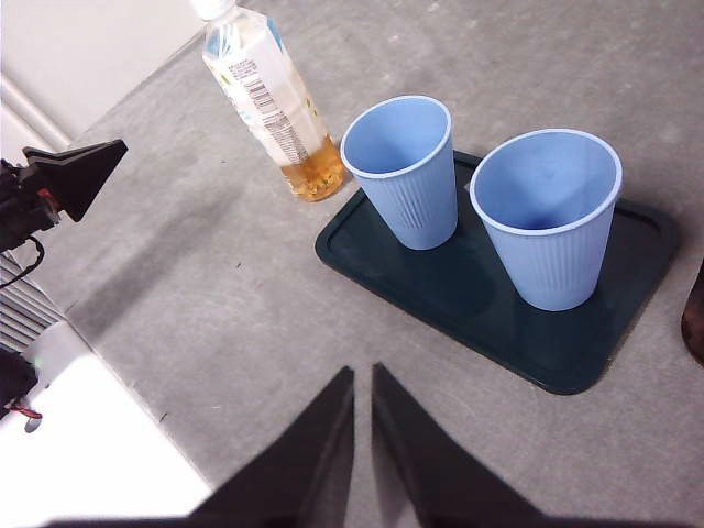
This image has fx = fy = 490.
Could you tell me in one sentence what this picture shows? Two light blue ribbed cups stand on a dark tray on a grey surface, with a partly filled plastic bottle beside them and black gripper parts at the edges.
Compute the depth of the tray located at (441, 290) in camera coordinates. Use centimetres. 39.7 cm.
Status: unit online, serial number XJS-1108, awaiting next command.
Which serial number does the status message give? The serial number given is XJS-1108.
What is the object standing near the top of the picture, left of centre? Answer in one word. Bottle
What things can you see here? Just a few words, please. Two blue cups, a dark tray, a drink bottle, and robot gripper parts.
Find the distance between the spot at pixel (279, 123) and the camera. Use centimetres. 42.7 cm.
